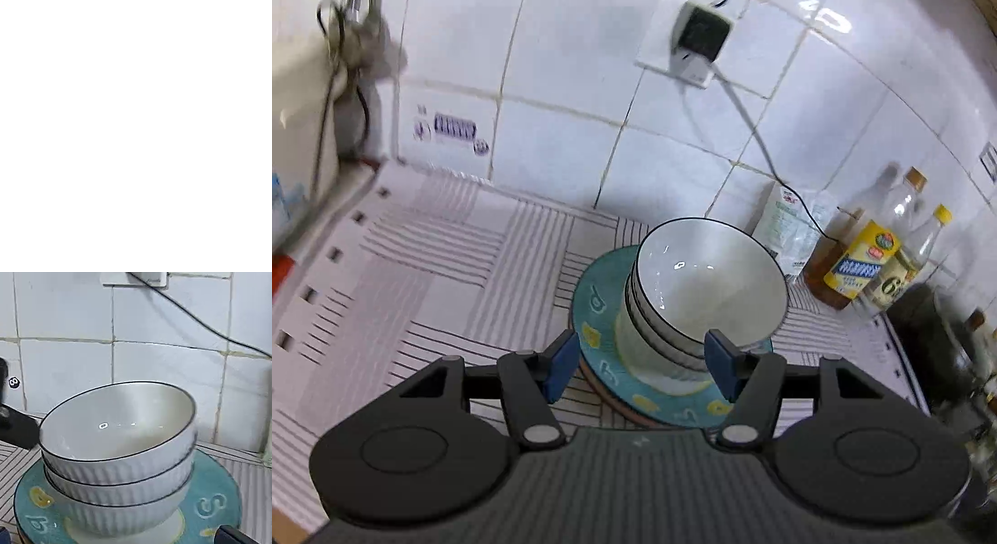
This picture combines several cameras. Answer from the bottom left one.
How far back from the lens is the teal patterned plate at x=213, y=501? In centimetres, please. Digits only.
30.8
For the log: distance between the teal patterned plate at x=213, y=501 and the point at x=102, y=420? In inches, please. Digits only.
5.0
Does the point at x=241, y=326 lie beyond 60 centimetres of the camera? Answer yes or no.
no
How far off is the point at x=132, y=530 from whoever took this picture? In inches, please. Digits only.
9.6
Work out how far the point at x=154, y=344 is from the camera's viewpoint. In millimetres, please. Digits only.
450
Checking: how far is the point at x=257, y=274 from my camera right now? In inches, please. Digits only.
14.7
